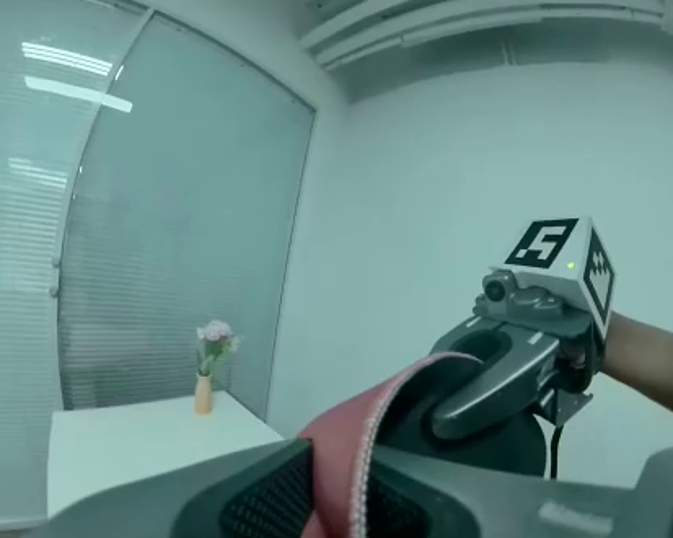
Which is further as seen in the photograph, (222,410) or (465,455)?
(222,410)

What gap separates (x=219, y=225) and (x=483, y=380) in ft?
3.77

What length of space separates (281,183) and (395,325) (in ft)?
3.11

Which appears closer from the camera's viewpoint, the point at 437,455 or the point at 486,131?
the point at 437,455

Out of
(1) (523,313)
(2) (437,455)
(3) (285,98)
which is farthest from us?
(3) (285,98)

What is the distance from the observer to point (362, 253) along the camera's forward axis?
53.17 inches

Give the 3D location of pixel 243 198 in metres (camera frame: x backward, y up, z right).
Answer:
(-1.142, 0.354, -0.440)

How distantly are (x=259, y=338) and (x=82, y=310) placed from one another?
84.7 cm

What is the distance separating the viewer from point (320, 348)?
137.5cm

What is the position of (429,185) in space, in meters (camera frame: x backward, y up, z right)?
(-1.211, 0.427, 0.463)

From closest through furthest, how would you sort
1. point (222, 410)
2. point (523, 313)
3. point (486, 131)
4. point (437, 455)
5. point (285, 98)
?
point (437, 455) < point (523, 313) < point (222, 410) < point (486, 131) < point (285, 98)

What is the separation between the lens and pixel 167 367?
0.86m

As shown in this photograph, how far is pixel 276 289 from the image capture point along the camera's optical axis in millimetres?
1317

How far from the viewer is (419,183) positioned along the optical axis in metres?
1.24

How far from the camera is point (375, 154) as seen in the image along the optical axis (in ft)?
4.75

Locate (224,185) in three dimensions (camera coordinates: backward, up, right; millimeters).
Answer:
(-1060, 401, -504)

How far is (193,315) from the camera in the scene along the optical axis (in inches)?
38.04

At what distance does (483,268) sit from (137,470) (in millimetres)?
1318

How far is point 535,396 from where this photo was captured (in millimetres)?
112

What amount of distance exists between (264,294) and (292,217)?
0.46 meters

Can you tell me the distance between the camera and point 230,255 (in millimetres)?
1103

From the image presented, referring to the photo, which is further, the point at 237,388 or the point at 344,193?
the point at 344,193

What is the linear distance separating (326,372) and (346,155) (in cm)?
135.9
